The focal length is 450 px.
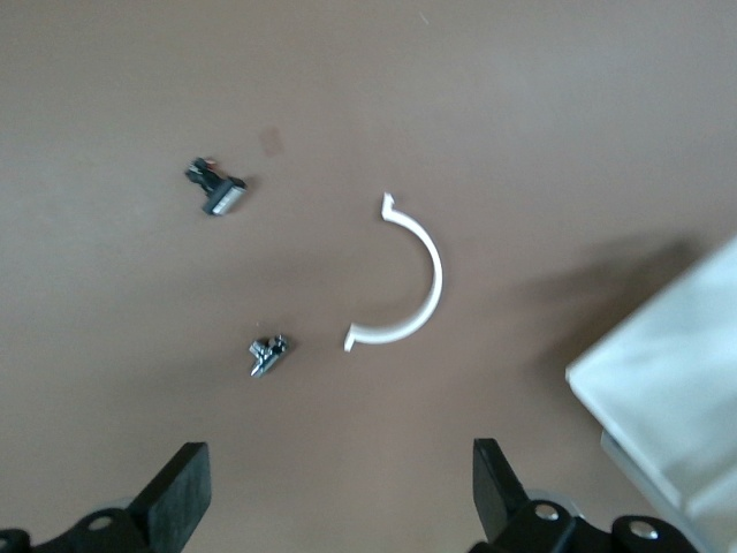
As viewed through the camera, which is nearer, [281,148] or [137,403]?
[281,148]

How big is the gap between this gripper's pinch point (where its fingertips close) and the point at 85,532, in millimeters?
84

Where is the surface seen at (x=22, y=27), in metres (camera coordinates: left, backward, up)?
(0.385, -0.490, 0.280)

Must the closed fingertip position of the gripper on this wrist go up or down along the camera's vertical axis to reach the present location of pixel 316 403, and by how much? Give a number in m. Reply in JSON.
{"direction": "down", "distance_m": 0.100}

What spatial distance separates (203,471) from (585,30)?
21.75 inches

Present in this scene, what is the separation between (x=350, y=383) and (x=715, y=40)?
0.57 meters

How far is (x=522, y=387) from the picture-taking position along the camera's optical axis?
57.9 centimetres

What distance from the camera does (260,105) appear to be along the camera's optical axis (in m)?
0.50

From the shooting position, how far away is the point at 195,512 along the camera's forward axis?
0.14 meters

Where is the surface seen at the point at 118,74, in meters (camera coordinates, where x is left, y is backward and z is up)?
(0.287, -0.499, 0.234)

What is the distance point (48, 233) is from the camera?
0.54 metres

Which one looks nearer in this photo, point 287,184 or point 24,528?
point 287,184

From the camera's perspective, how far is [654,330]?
47.3 cm

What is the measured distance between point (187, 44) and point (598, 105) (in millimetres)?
464

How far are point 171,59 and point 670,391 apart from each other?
0.67 metres

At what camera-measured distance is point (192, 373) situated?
584 millimetres

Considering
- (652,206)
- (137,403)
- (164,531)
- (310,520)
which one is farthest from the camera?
(310,520)

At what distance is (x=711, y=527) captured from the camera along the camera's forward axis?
423mm

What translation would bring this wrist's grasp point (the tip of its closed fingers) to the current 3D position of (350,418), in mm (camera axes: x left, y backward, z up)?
(18, -431, -121)

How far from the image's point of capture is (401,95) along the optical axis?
49.9 cm

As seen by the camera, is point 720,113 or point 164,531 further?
point 720,113

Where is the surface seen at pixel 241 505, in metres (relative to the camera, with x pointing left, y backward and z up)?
(0.186, -0.631, -0.318)

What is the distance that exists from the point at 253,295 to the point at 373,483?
0.31m

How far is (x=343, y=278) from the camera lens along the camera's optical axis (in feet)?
1.80

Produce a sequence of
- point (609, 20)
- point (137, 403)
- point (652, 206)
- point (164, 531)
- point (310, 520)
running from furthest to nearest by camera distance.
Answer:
point (310, 520)
point (137, 403)
point (652, 206)
point (609, 20)
point (164, 531)

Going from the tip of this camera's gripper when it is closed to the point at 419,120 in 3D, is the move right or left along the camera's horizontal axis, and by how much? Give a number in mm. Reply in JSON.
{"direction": "right", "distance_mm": 64}

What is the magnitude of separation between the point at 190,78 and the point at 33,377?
0.44m
